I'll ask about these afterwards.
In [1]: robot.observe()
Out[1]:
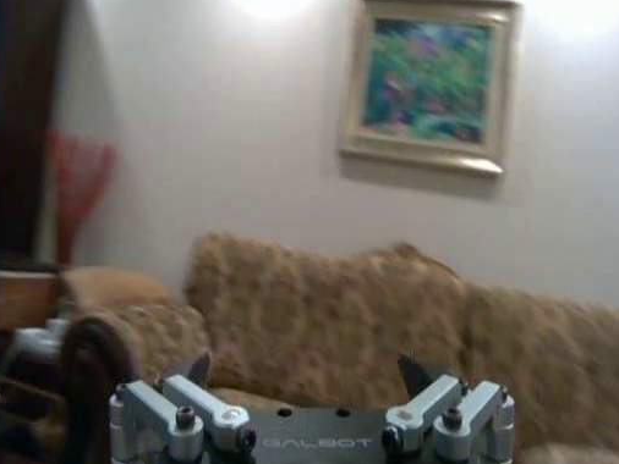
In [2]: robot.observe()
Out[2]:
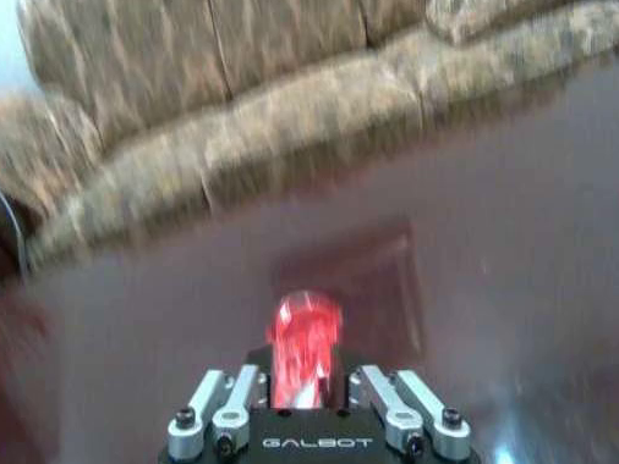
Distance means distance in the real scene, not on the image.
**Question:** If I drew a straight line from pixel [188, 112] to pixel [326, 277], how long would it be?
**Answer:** They're about 1.25 m apart.

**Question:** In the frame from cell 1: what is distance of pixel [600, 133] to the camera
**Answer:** Depth: 1.95 m.

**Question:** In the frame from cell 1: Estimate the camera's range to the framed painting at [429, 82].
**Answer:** Approximately 2.07 m.

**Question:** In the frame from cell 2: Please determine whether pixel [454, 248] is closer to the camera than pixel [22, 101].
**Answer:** Yes

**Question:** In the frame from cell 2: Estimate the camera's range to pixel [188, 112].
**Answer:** About 1.50 m.

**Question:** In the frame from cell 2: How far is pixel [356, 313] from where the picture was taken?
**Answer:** I'd estimate 0.36 m.

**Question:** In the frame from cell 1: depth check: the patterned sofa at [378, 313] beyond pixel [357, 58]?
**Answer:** No

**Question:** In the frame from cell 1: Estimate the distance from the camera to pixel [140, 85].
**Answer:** It's 2.34 m away.

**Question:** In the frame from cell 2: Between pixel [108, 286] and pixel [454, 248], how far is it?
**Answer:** Close to 0.45 m.

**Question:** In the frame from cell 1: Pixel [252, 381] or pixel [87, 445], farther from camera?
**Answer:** It's pixel [252, 381].

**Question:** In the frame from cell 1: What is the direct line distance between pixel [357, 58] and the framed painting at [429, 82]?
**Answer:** roughly 0.38 m

